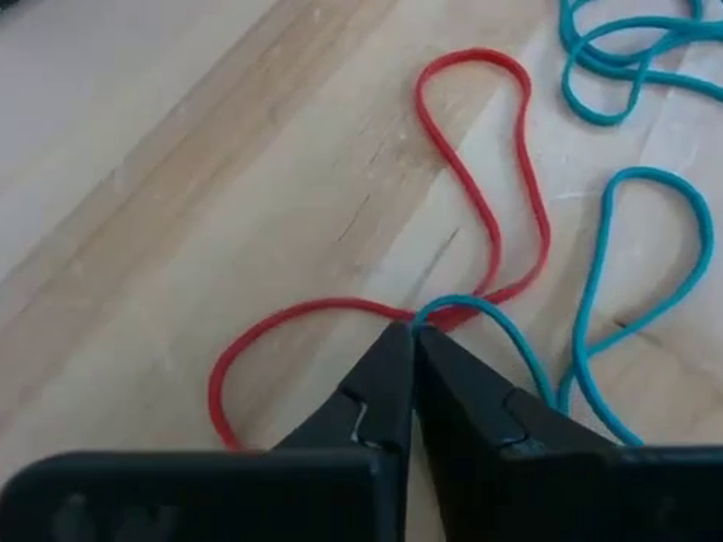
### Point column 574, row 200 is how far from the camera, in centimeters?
13.0 centimeters

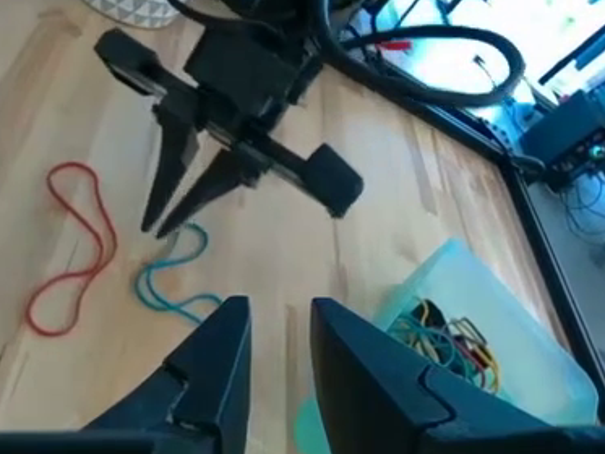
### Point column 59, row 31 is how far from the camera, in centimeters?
43.8 centimeters

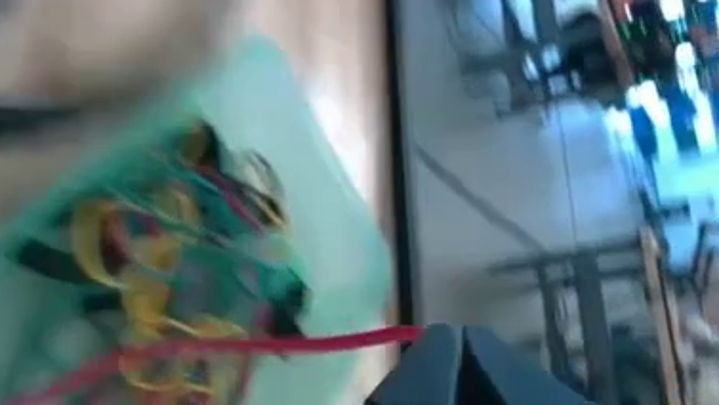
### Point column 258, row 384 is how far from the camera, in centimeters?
39.3 centimeters

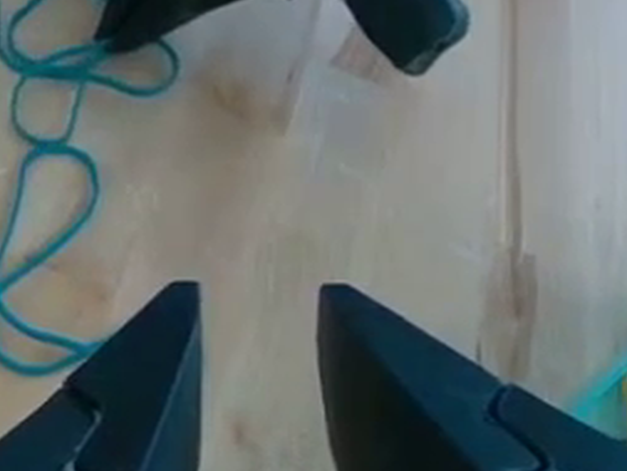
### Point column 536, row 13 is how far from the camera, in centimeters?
43.1 centimeters

